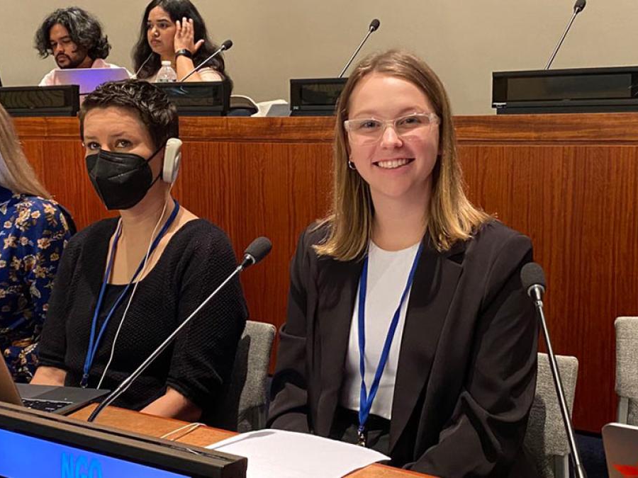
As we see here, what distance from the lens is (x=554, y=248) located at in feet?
8.51

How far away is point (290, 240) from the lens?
300cm

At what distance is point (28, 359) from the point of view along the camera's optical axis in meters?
2.32

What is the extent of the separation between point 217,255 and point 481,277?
659mm

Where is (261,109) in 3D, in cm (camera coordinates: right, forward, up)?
(-33, 485, 73)

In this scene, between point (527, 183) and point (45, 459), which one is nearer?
point (45, 459)

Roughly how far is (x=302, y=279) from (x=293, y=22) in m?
4.19

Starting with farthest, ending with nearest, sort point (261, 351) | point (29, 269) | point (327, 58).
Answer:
1. point (327, 58)
2. point (29, 269)
3. point (261, 351)

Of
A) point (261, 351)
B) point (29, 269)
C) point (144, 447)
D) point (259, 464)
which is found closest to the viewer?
point (144, 447)

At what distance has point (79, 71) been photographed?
163 inches

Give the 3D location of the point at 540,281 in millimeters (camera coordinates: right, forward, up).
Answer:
(356, 1368, -68)

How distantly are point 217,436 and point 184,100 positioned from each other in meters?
2.05

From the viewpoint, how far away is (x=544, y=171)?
2.58 meters

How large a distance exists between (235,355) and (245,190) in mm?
1150

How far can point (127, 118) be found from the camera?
212cm

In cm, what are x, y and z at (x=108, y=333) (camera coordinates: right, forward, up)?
(-50, 204, -23)

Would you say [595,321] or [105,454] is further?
[595,321]

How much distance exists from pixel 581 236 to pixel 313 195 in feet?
2.98

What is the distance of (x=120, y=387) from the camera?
142cm

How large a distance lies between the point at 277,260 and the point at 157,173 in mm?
954

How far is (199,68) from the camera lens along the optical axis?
429 centimetres

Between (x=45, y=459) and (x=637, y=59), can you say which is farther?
(x=637, y=59)

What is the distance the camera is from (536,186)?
2602 mm
